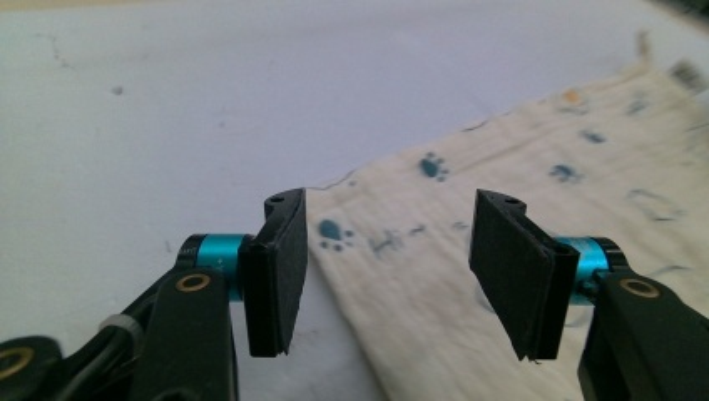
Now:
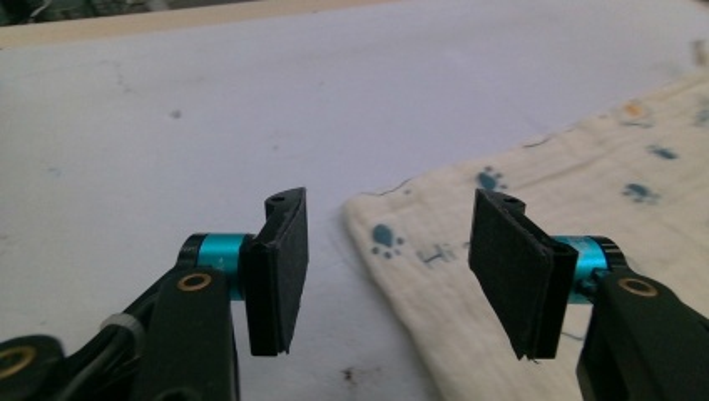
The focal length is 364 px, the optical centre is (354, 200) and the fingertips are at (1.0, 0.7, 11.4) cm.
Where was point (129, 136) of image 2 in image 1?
[66, 111]
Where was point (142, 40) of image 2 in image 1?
[81, 15]
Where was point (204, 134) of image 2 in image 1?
[149, 112]
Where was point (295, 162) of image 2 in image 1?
[244, 146]
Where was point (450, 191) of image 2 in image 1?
[395, 179]
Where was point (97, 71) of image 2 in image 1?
[31, 44]
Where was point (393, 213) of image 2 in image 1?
[339, 206]
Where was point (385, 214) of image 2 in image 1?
[331, 208]
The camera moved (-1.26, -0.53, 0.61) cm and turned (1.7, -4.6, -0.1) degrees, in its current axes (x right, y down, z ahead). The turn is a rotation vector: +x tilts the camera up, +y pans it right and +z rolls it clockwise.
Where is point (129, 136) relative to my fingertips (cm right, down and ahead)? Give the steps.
Match in image 1: (66, 111)
Lens distortion: small, but the shift is too small to rely on once the turn is undone
Estimated depth ~ 17.8 cm
Right of the camera = (x - centre x) * depth / focal length = (129 - 354) * 17.8 / 364 = -11.0 cm
Down from the camera = (y - centre y) * depth / focal length = (136 - 200) * 17.8 / 364 = -3.1 cm
From the fingertips = (right, down, depth) - fingertips = (-11.0, -3.1, 17.8) - (1.0, 0.7, 11.4) = (-12.0, -3.8, 6.4) cm
Between the fingers? no
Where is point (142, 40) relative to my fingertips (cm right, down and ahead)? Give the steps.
Match in image 1: (81, 15)
Lens distortion: small
Without the rotation = (81, 15) rotated by (-1.7, 4.6, 0.1) degrees = (128, 37)
Parallax in x = 128 - 142 = -14 px
Pixels from centre = 128 - 354 = -226 px
Depth = (focal length * move right - pixels from centre * move ahead) / parallax = (364 * (-1.26) - (-226) * 0.61) / (-14) = (-458.64 - (-137.86)) / (-14) = -320.78 / (-14) = 22.9 cm
Right of the camera ~ -13.5 cm
Down from the camera ~ -10.2 cm
From the fingertips = (right, down, depth) - fingertips = (-13.5, -10.2, 22.9) - (1.0, 0.7, 11.4) = (-14.5, -10.9, 11.5) cm
Between the fingers? no
